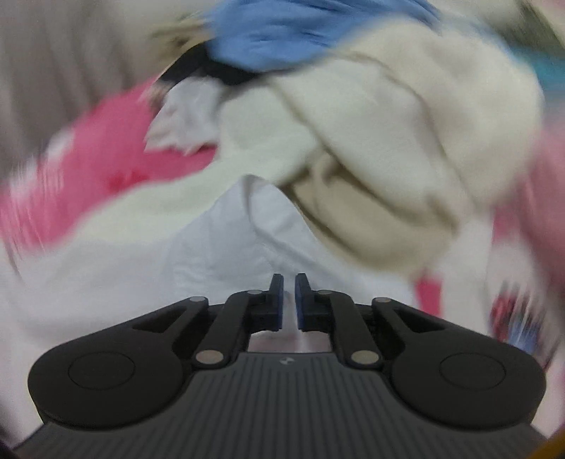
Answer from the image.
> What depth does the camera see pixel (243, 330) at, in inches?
Its depth is about 2.9 in.
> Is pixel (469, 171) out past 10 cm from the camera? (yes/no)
yes
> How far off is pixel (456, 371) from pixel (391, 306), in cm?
They're about 3.8 cm apart.
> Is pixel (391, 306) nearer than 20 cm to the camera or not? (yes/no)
yes
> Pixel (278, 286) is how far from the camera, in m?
It's about 0.111 m away.
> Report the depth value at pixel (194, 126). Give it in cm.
Maybe 30.4 cm.
